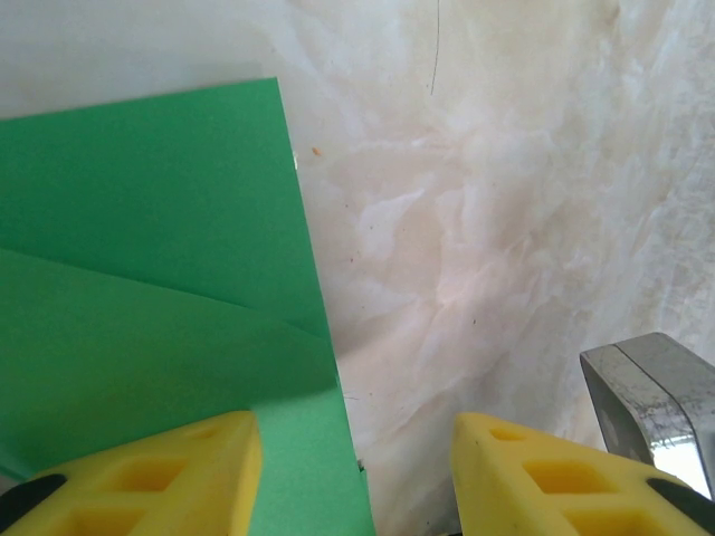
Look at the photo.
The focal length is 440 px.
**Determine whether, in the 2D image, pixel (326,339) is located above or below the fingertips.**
Pixel (326,339) appears above the fingertips in the 2D image.

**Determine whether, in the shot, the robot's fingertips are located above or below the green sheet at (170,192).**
The robot's fingertips appear below the green sheet at (170,192) in the shot.

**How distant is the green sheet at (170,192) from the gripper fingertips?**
6 cm from the fingertips.

